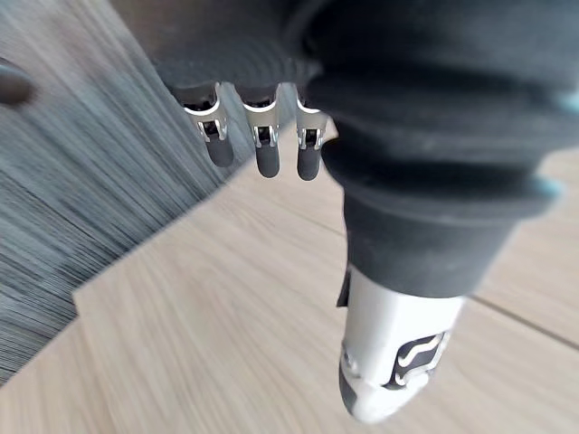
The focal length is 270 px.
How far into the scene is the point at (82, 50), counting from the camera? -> 0.488 m
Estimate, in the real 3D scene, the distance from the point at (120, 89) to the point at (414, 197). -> 0.671 m
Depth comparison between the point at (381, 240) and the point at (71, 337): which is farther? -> the point at (71, 337)
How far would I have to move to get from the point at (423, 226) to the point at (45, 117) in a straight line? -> 0.661 m
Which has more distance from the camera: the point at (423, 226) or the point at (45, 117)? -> the point at (45, 117)
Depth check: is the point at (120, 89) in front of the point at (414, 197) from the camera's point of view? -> nope
